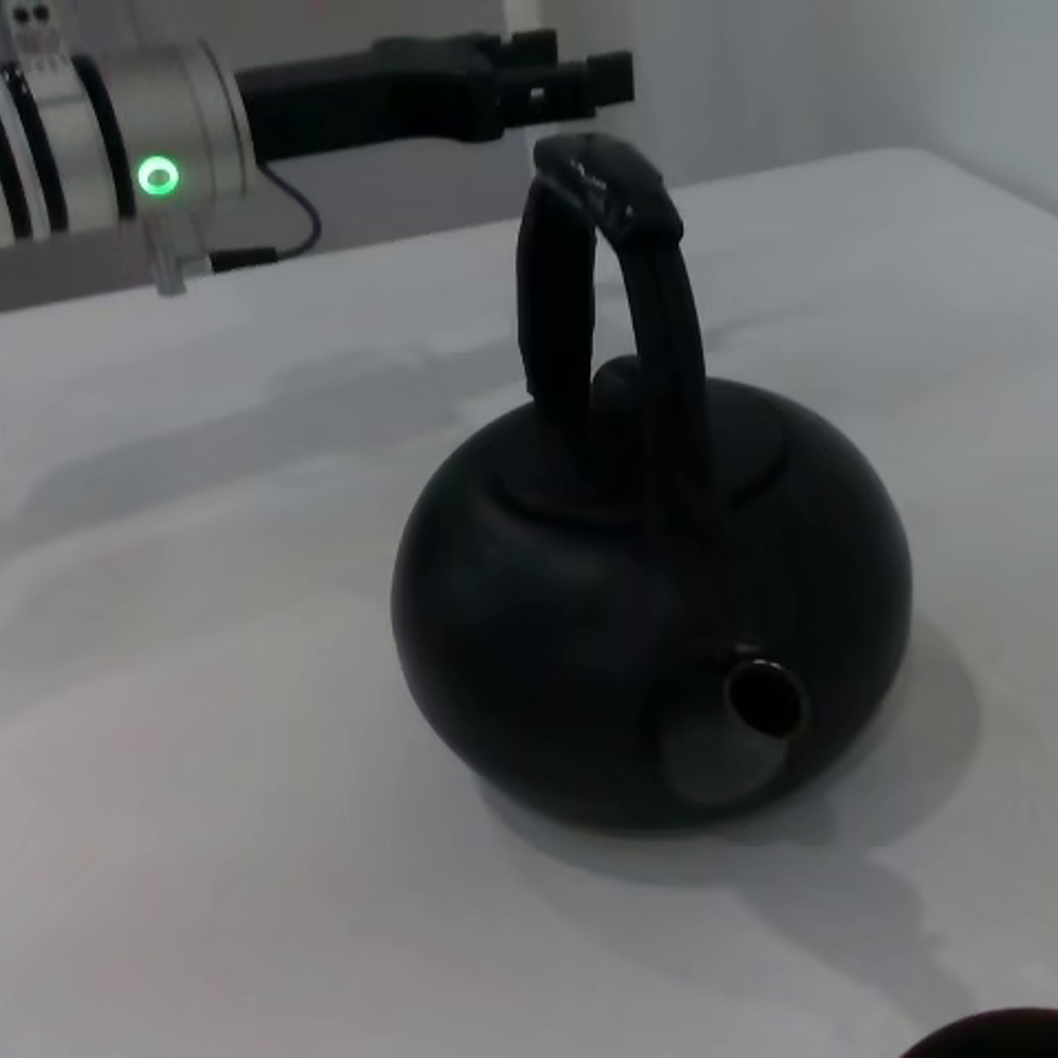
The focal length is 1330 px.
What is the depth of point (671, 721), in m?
0.278
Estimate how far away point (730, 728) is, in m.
0.245
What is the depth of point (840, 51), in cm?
80.7
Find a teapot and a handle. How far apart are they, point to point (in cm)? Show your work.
Teapot: at (655, 578), depth: about 28.8 cm
Handle: at (596, 186), depth: about 27.8 cm
Gap across the image: about 8.3 cm
Depth gap = 28.8 - 27.8 = 1.0 cm
Distance = sqrt(gap across the image^2 + depth gap^2) = sqrt(8.3^2 + 1.0^2) = 8.4 cm
